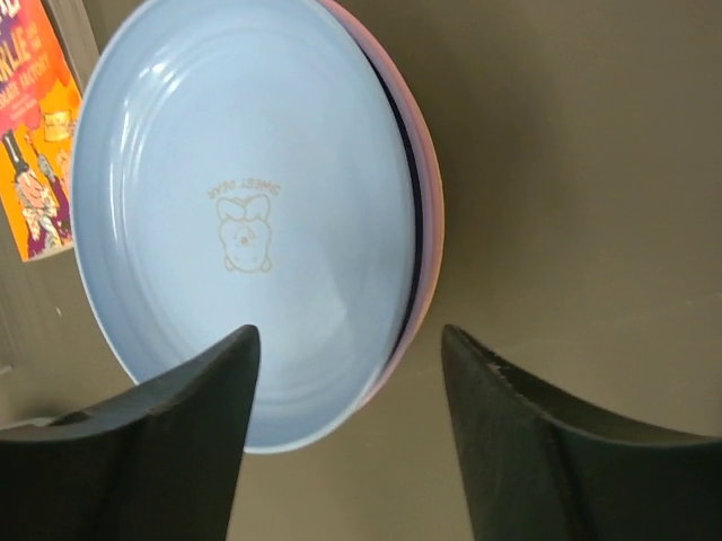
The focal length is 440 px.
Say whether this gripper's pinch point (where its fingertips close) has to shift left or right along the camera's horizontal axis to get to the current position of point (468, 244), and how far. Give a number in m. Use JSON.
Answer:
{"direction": "right", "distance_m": 0.052}

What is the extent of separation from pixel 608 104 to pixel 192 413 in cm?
17.6

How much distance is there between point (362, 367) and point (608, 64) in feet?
0.494

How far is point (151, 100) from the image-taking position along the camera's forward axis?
0.705ft

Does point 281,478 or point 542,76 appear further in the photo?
point 281,478

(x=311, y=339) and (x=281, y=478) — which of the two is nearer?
(x=311, y=339)

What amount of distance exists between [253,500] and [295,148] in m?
0.234

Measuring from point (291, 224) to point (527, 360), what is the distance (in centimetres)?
12.4

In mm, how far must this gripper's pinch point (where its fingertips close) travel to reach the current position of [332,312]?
53

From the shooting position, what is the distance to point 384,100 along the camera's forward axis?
0.154 metres

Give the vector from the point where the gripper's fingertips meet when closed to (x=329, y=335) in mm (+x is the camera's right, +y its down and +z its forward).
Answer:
(-10, 8, 53)

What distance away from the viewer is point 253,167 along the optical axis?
0.207m

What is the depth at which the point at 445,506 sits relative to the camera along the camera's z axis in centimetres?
23.2

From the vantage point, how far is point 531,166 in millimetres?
181

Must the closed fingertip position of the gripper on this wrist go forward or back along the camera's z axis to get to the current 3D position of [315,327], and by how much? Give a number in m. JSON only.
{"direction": "forward", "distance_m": 0.058}

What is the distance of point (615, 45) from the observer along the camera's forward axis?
0.529ft

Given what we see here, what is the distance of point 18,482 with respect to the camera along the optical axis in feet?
0.154

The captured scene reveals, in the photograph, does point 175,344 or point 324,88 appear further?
point 175,344

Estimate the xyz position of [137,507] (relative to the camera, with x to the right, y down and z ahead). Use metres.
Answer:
(-0.034, 0.036, 0.066)

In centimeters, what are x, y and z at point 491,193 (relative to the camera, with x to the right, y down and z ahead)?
(5.6, -3.5, 19.0)

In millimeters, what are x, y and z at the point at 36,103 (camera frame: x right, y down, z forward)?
(-206, -109, 277)

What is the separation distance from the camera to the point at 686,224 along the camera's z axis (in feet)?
0.536

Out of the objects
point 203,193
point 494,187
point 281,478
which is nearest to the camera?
point 494,187

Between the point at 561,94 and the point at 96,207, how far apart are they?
23.5cm

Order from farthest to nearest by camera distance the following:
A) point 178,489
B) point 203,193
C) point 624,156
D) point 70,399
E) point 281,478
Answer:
point 70,399, point 281,478, point 203,193, point 624,156, point 178,489

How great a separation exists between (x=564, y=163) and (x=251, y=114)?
137mm

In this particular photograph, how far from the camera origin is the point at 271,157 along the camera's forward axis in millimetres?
201
